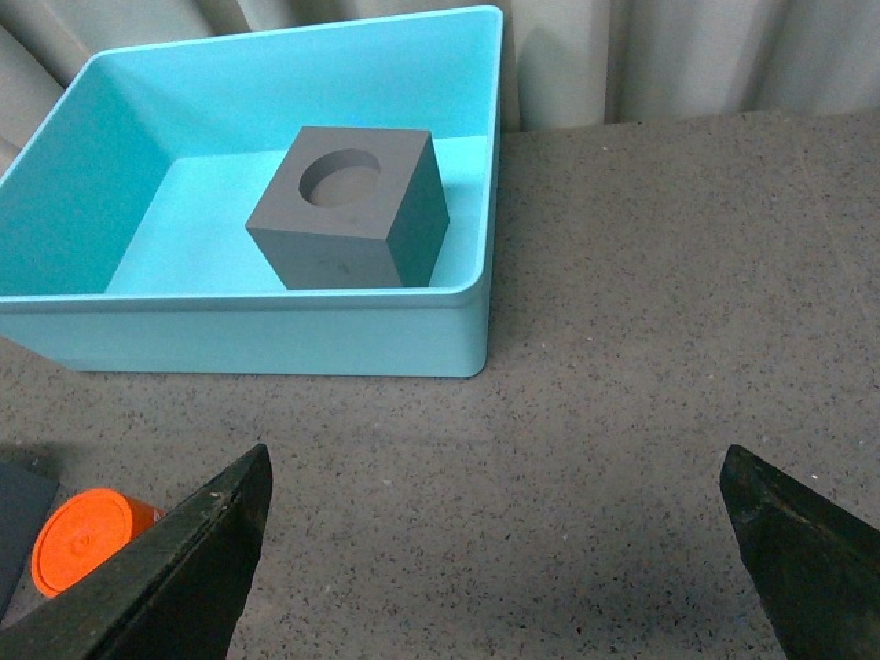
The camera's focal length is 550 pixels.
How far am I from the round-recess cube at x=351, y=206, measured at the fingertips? Around 235 millimetres to the round-recess cube at x=351, y=206.
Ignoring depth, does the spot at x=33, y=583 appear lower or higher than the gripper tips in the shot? In the shot, the spot at x=33, y=583 appears lower than the gripper tips.
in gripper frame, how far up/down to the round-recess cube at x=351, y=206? It's 21 millimetres down in the gripper's frame.
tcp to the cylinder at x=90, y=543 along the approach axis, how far Around 78 millimetres to go.
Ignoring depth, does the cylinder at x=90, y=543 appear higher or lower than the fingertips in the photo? In the photo, the cylinder at x=90, y=543 appears lower than the fingertips.
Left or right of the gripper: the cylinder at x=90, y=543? The answer is left.
